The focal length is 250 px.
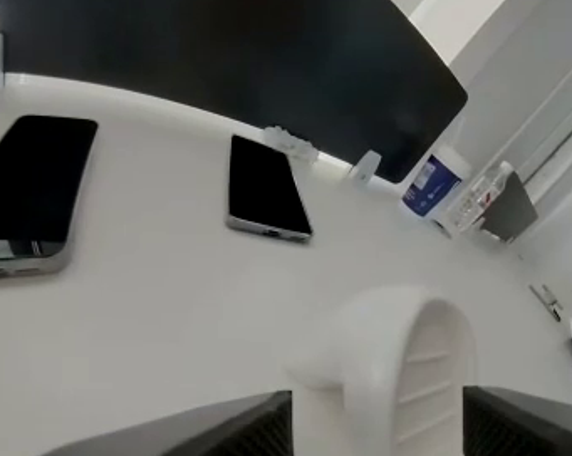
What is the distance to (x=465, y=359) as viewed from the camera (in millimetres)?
100

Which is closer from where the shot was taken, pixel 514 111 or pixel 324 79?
pixel 324 79

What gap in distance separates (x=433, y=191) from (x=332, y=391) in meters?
0.418

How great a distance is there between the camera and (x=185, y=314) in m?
0.139

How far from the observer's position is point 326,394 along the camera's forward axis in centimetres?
12.5

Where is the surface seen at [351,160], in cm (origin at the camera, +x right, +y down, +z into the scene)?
(10.9, -12.3, 44.4)

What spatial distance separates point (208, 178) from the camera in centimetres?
24.7

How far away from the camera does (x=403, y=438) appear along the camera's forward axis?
0.262ft

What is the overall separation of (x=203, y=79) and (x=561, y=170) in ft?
5.140

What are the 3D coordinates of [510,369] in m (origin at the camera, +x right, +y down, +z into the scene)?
(0.276, 0.180, 0.202)

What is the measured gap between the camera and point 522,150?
75.7 centimetres

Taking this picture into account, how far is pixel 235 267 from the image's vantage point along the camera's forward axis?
179 millimetres

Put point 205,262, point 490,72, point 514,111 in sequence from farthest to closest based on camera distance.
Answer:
point 514,111 → point 490,72 → point 205,262

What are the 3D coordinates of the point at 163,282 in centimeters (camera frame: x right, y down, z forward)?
(-7.1, 2.9, 14.9)

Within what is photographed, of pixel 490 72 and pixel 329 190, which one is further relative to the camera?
pixel 490 72

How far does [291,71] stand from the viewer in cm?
32.5

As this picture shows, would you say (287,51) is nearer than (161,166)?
No

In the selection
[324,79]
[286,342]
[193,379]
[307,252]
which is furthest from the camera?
[324,79]

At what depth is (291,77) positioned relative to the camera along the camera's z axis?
33.1cm

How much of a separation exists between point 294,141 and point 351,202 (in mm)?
122

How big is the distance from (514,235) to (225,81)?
153.1cm

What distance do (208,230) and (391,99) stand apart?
35.4 centimetres

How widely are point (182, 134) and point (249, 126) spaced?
11.3 cm
